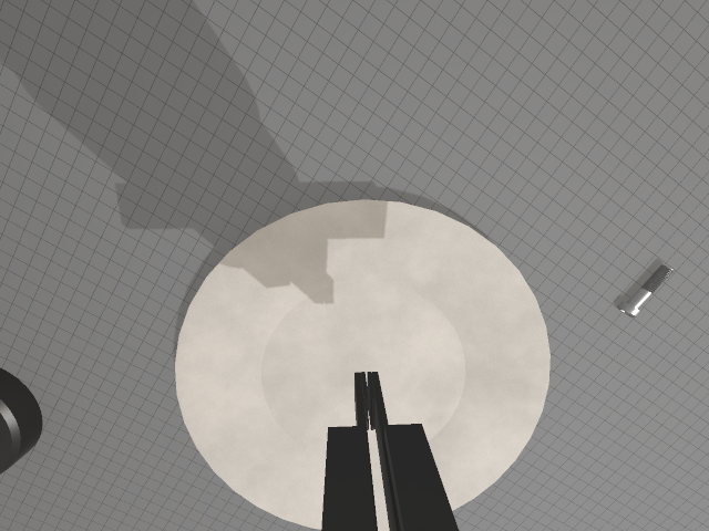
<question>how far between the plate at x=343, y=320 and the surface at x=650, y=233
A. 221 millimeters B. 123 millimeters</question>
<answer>A</answer>
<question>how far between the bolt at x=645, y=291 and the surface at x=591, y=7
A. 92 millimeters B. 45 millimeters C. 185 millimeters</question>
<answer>C</answer>
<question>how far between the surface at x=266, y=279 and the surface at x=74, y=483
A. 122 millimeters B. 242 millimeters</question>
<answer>B</answer>
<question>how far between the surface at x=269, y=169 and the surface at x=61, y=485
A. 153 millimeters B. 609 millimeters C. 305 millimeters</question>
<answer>C</answer>
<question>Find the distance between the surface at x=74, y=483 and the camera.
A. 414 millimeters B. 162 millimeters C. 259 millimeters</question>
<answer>C</answer>
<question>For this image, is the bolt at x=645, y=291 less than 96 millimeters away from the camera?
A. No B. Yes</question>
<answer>A</answer>
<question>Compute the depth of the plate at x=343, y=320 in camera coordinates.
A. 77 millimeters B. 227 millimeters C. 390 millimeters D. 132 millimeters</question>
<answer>B</answer>
